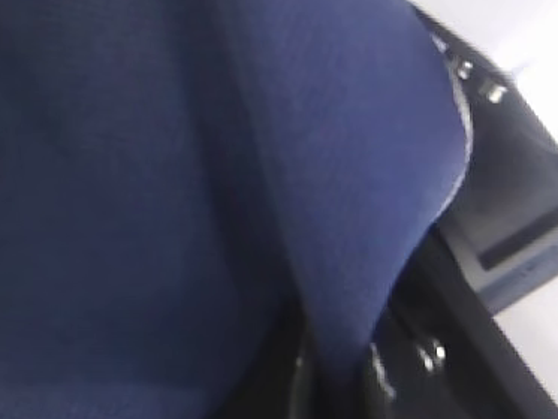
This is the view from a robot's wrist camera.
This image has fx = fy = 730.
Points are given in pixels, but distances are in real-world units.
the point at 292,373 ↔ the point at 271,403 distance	0.7cm
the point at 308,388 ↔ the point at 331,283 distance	1.6cm
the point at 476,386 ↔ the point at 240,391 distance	9.4cm
